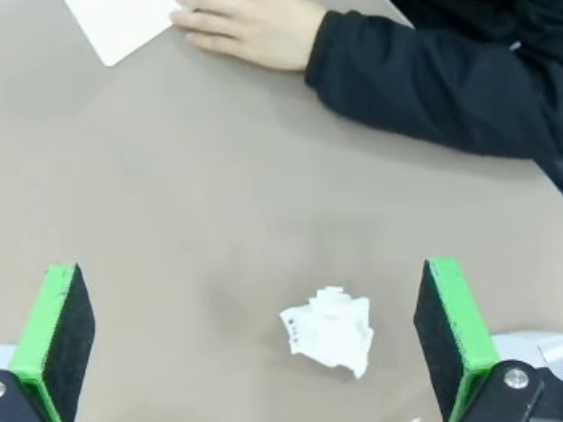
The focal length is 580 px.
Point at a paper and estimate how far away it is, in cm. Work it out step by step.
Pixel: (330, 332)
Opposite edges: (287, 309), (371, 341)
Apparent size = sqrt((371 - 287)^2 + (341 - 309)^2) = 90 px
Actual size: about 7.8 cm
Depth = focal length * actual size / apparent size = 580 * 7.8 / 90 = 50.3 cm
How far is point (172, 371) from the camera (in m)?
0.478
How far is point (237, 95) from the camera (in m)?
0.541
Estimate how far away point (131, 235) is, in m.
0.508
